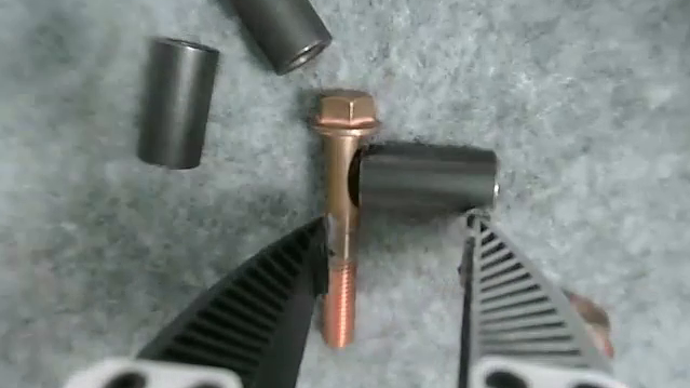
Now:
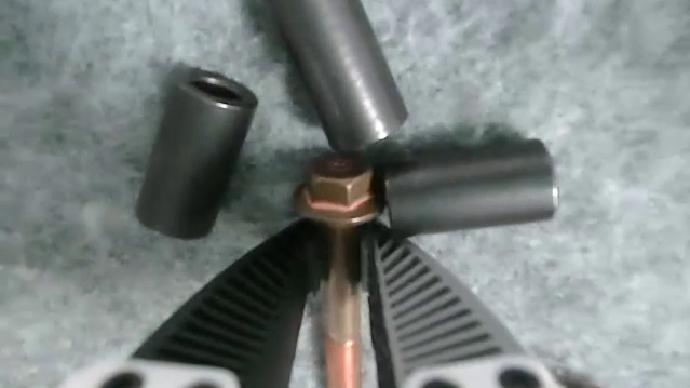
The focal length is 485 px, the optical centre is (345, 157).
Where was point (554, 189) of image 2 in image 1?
moved
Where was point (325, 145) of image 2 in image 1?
[282, 87]
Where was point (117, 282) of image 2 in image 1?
[138, 232]
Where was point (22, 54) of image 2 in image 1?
[60, 49]
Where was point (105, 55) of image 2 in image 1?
[114, 40]
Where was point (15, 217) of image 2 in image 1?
[61, 183]
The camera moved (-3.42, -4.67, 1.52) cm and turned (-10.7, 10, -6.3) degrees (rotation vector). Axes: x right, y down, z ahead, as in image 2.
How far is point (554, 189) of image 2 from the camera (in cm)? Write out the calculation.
Same point in image 1: it moved, so can't triangulate
Depth by eye ≈ 10.4 cm
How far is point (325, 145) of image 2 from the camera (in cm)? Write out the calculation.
Same point in image 1: (282, 87)
Lens distortion: small
With the camera's turn undone = (282, 87) rotated by (10.7, -10, 6.3) degrees = (202, -26)
Disparity in y = -26 − 145 = -171 px
Pixels from centre = -26 − 157 = -183 px
Depth = (focal length × move down − pixels from centre × move ahead) / disparity = (485 × (-4.67) − (-183) × 1.52) / (-171) = (-2264.95 − (-278.16)) / (-171) = -1986.79 / (-171) = 11.6 cm
